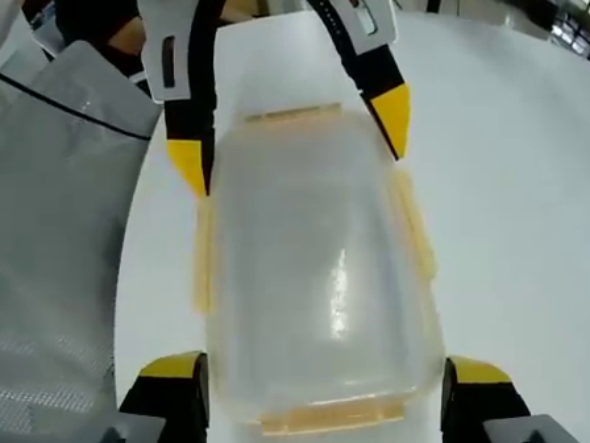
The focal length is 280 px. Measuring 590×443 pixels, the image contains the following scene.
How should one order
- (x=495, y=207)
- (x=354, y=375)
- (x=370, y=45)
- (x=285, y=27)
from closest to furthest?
(x=370, y=45), (x=354, y=375), (x=495, y=207), (x=285, y=27)

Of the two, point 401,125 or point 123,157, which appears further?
point 123,157

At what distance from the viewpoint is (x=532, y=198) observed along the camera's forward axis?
19.6 centimetres

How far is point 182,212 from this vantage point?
0.239 m

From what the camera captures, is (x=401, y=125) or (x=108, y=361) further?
(x=108, y=361)

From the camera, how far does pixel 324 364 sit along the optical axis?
0.140 m

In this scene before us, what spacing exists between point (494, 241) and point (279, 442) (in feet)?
0.732

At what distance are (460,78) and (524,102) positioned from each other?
102 millimetres

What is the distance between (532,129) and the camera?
0.236m

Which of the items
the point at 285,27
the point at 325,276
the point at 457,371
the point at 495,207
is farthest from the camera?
the point at 285,27

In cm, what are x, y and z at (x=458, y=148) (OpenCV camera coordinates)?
(15.7, -7.4, 23.2)

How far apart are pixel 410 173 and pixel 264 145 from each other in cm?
12.5

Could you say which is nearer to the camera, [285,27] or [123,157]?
[123,157]

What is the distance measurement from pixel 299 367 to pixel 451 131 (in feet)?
0.839

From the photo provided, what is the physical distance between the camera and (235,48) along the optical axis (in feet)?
1.247

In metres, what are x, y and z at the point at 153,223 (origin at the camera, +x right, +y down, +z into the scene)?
(-0.134, 0.000, 0.240)

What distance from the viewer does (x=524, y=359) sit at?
0.452 feet

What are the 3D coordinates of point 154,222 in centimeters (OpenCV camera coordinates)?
(-13.2, -0.1, 24.0)

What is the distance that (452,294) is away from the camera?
0.173 m

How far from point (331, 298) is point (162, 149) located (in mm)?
248

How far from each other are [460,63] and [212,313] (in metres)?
0.427

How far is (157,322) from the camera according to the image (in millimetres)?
196

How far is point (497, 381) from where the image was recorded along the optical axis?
0.066m
